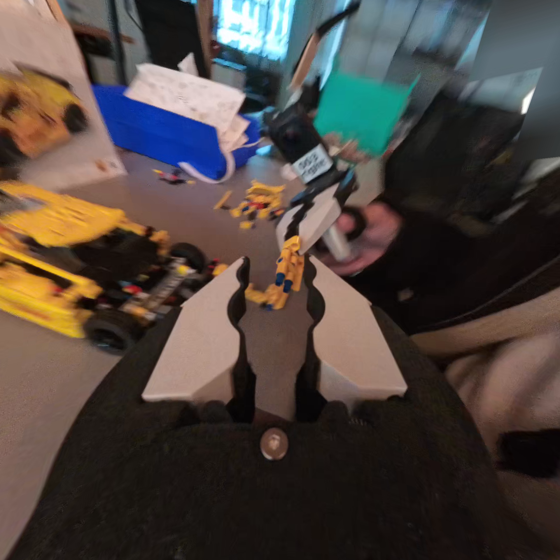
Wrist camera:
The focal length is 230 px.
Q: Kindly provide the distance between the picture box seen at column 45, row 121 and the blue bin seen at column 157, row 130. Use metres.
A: about 0.186 m
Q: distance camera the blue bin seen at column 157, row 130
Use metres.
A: about 0.468 m
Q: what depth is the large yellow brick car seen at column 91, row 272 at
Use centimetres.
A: about 19.0 cm
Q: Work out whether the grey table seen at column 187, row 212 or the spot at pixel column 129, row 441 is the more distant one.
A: the grey table seen at column 187, row 212
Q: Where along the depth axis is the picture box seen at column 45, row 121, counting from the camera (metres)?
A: about 0.320 m
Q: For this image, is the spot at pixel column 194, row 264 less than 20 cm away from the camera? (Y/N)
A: N
